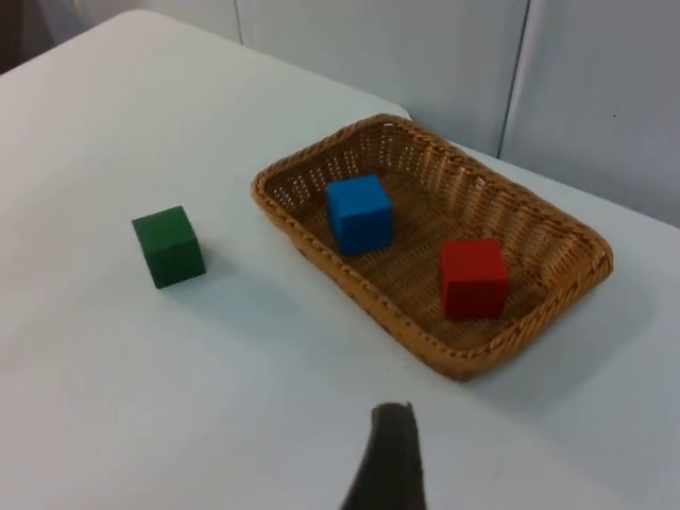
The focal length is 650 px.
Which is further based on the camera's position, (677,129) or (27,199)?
(27,199)

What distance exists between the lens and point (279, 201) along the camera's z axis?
24.82 inches

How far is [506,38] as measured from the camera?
2.182 feet

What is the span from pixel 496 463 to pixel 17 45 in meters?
1.290

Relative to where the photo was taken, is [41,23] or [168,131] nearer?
[168,131]

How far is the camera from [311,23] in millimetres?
810

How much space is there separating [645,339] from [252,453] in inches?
13.44

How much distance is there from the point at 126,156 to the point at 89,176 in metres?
0.049

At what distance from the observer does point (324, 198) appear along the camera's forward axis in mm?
663

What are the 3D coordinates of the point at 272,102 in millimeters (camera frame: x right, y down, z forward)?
(-83, -215, 815)

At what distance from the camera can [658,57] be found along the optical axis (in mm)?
588

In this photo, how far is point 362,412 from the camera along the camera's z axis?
513mm

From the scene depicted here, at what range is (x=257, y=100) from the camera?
819mm

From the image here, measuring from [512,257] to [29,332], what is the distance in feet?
1.445

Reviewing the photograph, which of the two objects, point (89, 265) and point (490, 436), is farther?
point (89, 265)

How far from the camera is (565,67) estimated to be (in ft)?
2.119

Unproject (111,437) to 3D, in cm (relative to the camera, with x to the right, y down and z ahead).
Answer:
(-17.6, 12.7, 50.4)
